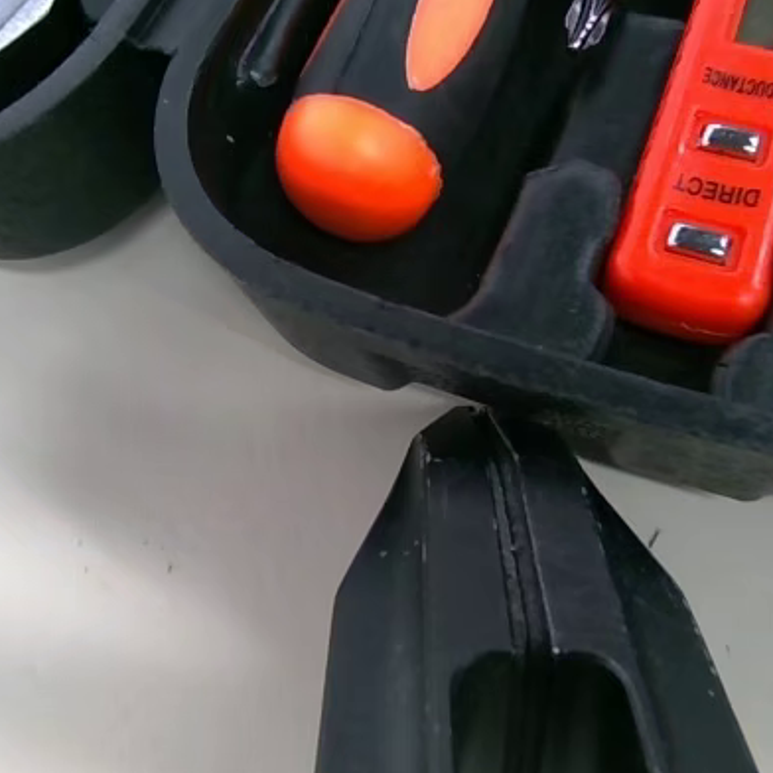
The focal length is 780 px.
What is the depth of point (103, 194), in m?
0.113
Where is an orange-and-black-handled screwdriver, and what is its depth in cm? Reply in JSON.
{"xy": [401, 77], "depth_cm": 9.3}
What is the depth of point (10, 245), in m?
0.115
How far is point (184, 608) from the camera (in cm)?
9.7
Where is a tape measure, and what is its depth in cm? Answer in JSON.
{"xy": [695, 255], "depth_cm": 8.3}
